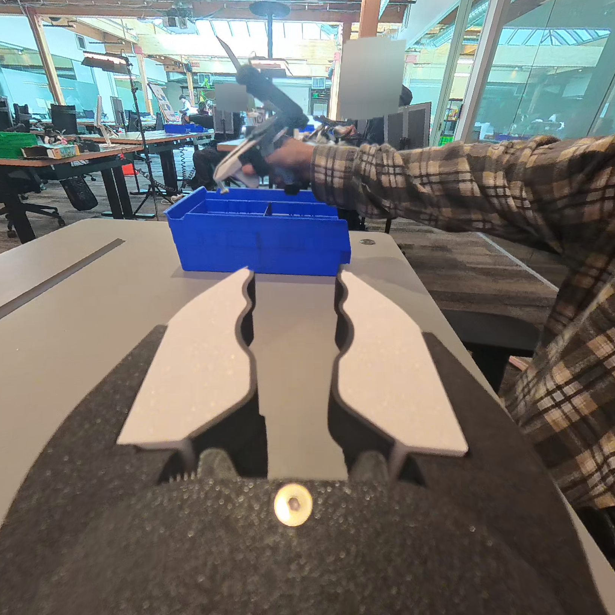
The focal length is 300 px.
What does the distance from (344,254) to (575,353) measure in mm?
305

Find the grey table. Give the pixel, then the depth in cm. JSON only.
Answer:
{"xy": [53, 326], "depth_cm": 36.2}

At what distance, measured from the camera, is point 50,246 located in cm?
56.8

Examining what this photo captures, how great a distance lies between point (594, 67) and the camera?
7.997ft

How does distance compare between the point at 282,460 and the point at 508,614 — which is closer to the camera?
the point at 508,614

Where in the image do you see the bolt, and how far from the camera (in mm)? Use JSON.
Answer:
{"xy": [223, 189], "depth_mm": 535}

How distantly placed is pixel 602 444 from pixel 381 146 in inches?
17.42

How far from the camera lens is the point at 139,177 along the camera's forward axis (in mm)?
4745

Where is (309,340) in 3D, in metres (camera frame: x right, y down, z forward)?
(0.002, 0.038, 0.366)

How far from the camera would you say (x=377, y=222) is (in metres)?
3.29

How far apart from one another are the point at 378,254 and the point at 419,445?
587mm

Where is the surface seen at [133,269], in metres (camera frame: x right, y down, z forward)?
(-0.295, -0.067, 0.503)

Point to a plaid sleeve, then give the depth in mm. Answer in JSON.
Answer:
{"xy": [483, 186], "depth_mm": 412}

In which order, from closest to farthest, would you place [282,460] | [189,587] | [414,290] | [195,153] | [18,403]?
[189,587] < [282,460] < [18,403] < [414,290] < [195,153]

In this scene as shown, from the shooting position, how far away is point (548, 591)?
47 millimetres

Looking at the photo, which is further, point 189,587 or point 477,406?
point 477,406

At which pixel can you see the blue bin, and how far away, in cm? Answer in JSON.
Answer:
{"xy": [260, 248], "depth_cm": 48.4}

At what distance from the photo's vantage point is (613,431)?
0.26 meters

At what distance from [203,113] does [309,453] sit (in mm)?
4654

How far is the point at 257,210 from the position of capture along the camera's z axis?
64.0 centimetres

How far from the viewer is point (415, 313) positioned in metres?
0.43
